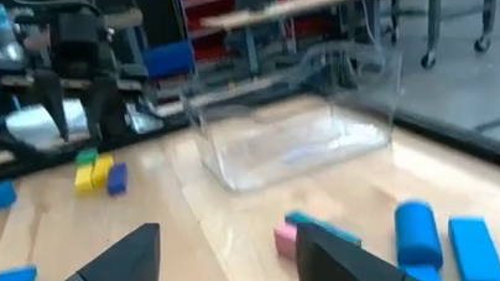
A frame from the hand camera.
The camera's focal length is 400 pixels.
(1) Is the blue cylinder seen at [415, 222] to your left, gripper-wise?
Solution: no
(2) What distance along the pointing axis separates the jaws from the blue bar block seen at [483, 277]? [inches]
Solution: around 5.1 in
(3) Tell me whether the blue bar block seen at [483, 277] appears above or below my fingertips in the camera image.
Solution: below
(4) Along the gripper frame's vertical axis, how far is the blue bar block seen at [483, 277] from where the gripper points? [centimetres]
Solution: down 10.8 cm
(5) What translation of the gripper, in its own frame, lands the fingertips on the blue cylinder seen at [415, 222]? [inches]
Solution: right 6.5 in; down 3.7 in; forward 7.3 in
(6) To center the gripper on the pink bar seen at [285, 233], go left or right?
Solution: right
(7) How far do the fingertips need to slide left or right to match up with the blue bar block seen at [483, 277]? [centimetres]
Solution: right 18.6 cm
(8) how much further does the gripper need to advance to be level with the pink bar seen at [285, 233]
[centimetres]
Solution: around 20.9 cm
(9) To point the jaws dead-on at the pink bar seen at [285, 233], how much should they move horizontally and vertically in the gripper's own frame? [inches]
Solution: right 2.7 in; down 4.7 in
